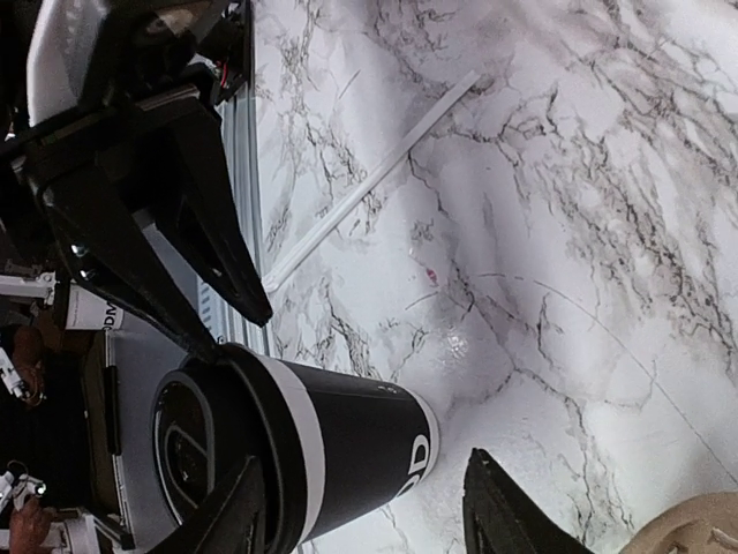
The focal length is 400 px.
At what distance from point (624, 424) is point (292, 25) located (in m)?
0.459

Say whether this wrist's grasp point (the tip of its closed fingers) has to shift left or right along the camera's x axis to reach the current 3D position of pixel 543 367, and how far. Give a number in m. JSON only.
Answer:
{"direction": "right", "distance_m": 0.085}

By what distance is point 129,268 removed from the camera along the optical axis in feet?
0.355

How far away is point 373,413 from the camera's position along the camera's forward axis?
0.155 m

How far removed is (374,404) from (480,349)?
0.065 m

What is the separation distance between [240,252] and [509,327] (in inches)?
5.08

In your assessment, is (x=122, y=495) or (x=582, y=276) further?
(x=122, y=495)

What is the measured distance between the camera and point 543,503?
15.3 centimetres

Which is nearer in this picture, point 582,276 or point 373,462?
point 373,462

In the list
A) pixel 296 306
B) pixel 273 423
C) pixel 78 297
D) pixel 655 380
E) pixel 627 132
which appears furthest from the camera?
pixel 78 297

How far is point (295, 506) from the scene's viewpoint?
0.107 m

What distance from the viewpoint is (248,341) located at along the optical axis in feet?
1.071

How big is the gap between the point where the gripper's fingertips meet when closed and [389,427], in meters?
0.067

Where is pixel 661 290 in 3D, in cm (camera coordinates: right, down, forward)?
(13.0, 0.7, 13.8)

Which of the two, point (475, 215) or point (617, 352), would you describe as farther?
point (475, 215)

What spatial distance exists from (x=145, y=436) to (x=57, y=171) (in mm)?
504

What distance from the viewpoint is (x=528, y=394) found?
171 millimetres

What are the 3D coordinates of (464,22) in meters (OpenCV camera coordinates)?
(0.071, -0.172, 0.228)

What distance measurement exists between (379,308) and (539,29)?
0.198m

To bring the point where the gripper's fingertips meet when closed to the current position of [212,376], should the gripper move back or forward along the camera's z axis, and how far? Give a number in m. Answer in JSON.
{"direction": "forward", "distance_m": 0.028}

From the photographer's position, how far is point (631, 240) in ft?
0.491

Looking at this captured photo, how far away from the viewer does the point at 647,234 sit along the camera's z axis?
144mm

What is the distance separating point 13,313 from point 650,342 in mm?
1563

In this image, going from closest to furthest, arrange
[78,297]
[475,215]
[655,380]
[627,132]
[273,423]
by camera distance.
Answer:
1. [273,423]
2. [655,380]
3. [627,132]
4. [475,215]
5. [78,297]

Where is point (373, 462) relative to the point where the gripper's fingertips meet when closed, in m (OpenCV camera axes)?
(0.004, 0.021, 0.049)

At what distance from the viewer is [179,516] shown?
12.2cm

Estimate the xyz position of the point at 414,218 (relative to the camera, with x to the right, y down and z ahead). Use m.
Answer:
(0.033, -0.033, 0.231)
